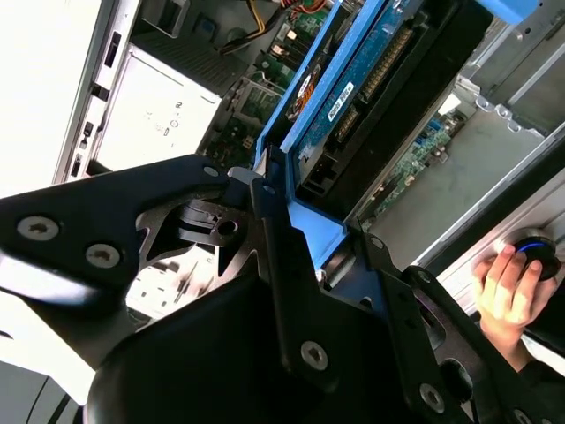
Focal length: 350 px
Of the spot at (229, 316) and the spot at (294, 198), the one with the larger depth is the spot at (294, 198).
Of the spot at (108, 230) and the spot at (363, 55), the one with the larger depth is the spot at (363, 55).
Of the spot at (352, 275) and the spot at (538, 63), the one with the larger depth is the spot at (538, 63).
